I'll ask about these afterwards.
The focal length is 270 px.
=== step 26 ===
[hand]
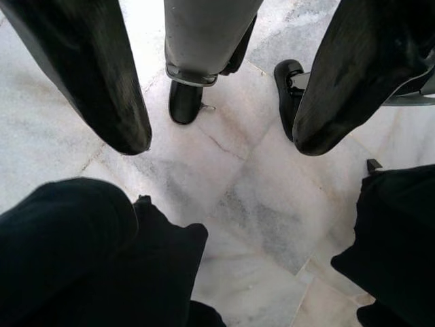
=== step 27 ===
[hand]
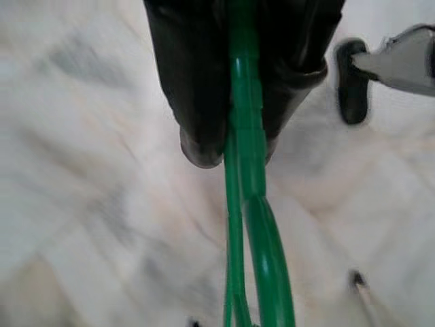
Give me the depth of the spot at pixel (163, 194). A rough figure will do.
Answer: In camera coordinates, the spot at pixel (163, 194) has a depth of 62cm.
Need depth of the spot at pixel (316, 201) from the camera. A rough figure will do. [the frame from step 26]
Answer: Along the camera's viewing axis, the spot at pixel (316, 201) is 65cm out.
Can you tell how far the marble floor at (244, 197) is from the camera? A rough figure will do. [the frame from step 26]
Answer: The distance from the camera to the marble floor at (244, 197) is 63cm.
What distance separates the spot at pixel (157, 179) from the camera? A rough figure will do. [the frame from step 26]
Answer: Looking through the camera, the spot at pixel (157, 179) is about 60cm away.
